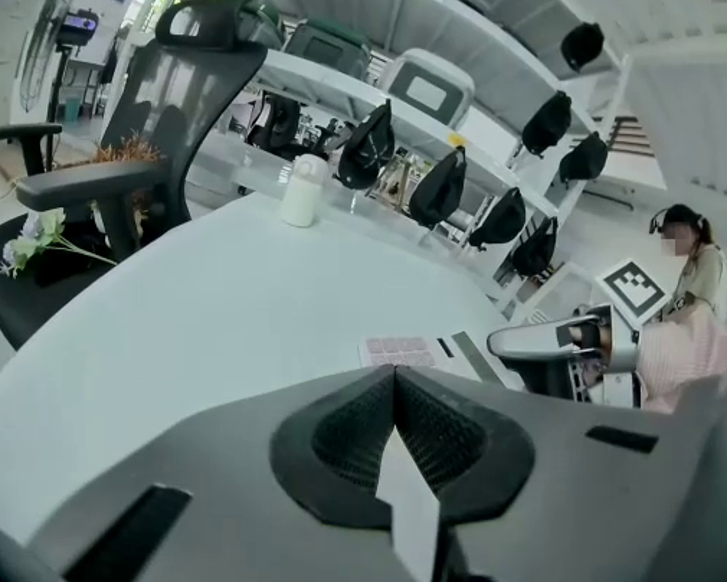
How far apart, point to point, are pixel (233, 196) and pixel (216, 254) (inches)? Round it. About 50 in, straight-line.
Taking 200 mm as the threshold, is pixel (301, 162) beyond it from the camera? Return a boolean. true
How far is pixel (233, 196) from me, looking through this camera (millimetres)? 1208 mm or so.
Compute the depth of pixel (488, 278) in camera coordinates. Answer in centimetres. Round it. The depth is 95 cm.
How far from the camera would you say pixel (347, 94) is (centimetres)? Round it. Roughly 48 cm from the viewpoint.
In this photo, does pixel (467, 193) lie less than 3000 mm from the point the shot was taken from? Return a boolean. true
